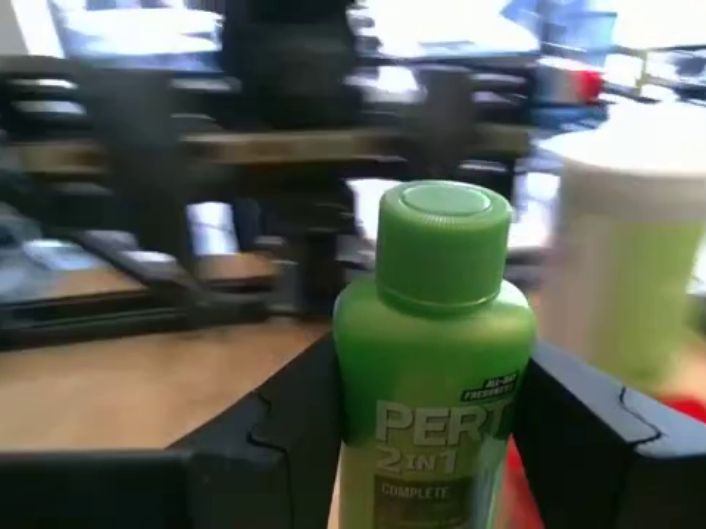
**Question:** How far off is the surface at <194, 360> from whoever took this picture?
**Answer:** Maybe 48.5 centimeters.

**Question:** How far off is the surface at <266, 300> from whoever took this picture?
**Answer:** Maybe 54.7 centimeters.

**Question:** How far off is the surface at <314, 118> from whoever took this picture?
**Answer:** Maybe 18.6 centimeters.

**Question:** How far off is the surface at <324, 102> from whoever took this picture?
**Answer:** Maybe 18.6 centimeters.

**Question:** How far off is the surface at <302, 94> from whoever took this picture?
**Answer:** Maybe 18.5 centimeters.

**Question:** How far off is the surface at <625, 166> from whoever took this picture?
**Answer:** Maybe 25.9 centimeters.

**Question:** Camera distance of the surface at <697, 363>?
**Answer:** I'd say 41.7 centimeters.

